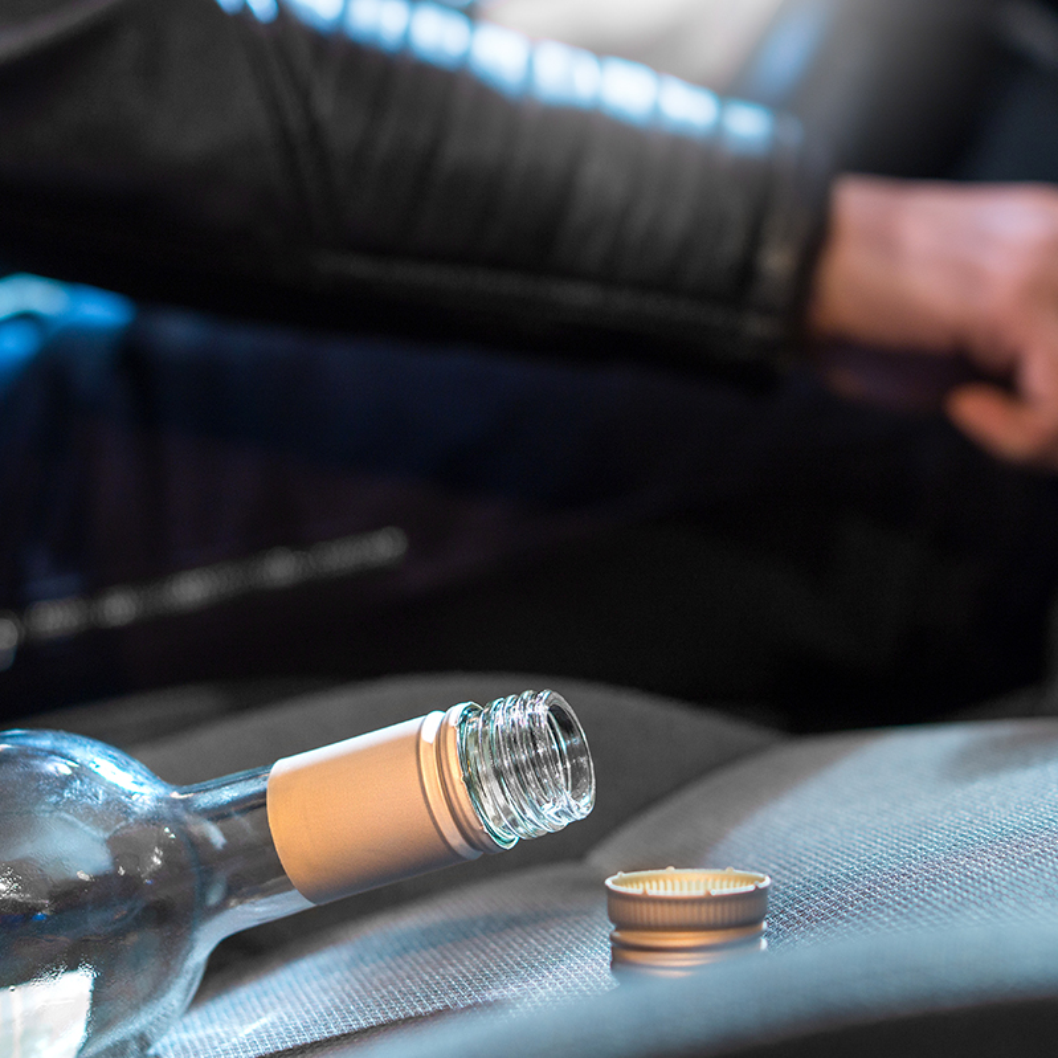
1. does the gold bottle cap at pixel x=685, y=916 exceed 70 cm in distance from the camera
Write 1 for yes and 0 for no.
0
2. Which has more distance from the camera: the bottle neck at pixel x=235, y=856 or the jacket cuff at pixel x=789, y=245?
The jacket cuff
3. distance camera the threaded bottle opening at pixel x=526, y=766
32.3 cm
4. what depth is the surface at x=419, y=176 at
60.5 cm
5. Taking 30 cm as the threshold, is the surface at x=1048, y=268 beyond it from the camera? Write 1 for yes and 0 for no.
1
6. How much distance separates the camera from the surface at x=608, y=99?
64.8 cm
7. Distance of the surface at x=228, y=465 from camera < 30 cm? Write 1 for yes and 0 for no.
0
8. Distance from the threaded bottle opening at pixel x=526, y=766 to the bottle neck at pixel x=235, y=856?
8.4 cm
